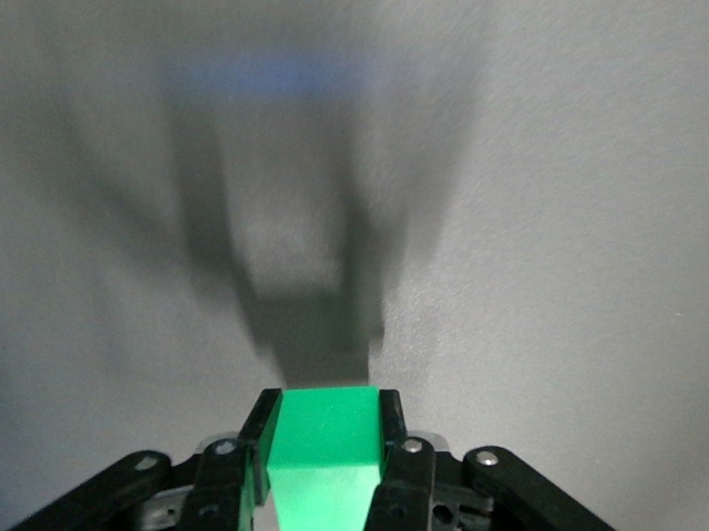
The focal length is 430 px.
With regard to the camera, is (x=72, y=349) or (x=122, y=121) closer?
(x=122, y=121)

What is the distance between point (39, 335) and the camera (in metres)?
0.16

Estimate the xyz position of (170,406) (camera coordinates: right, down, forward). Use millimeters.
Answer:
(-82, 60, 187)

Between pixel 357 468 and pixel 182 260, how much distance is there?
0.09 meters

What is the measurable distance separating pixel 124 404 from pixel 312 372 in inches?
3.32

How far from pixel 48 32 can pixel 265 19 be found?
0.06 metres

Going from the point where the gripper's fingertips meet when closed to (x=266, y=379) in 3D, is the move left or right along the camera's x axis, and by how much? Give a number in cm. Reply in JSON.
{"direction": "left", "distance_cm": 2.8}

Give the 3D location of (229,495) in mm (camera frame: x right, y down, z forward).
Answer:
(-27, 48, 91)

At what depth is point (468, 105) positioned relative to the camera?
12.5 centimetres

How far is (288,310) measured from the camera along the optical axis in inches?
6.38

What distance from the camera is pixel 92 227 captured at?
0.463 feet

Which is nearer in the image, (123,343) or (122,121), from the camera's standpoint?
(122,121)

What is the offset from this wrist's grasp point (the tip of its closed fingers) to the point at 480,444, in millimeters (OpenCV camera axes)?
(70, 22, 43)

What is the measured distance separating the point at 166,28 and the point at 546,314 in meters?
0.16

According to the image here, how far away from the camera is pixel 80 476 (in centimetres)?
21.0

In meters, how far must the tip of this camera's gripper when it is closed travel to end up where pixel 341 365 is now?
0.03

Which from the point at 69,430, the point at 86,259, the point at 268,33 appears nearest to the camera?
the point at 268,33

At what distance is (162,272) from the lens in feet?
0.50

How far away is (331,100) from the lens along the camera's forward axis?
0.404 feet

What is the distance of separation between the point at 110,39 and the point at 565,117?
0.13 meters

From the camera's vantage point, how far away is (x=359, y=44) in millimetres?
116

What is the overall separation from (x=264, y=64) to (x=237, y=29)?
1.1 cm

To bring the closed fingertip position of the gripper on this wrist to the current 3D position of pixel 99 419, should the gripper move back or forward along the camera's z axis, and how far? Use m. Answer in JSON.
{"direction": "forward", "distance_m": 0.025}

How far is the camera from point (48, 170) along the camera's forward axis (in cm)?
13.1

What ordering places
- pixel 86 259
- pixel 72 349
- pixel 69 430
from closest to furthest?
pixel 86 259 → pixel 72 349 → pixel 69 430

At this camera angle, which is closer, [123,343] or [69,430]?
[123,343]

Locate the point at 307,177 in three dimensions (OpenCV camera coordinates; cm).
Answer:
(-1.6, -2.9, 13.5)
